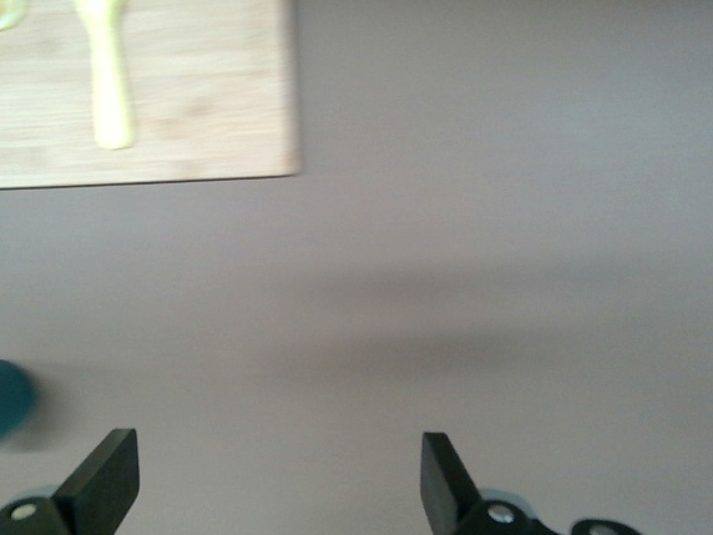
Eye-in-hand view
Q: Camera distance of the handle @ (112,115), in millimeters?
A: It's about 450 millimeters away.
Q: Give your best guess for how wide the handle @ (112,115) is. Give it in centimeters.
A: It measures about 3.1 centimeters.
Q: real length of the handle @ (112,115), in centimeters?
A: Somewhere around 11.3 centimeters.
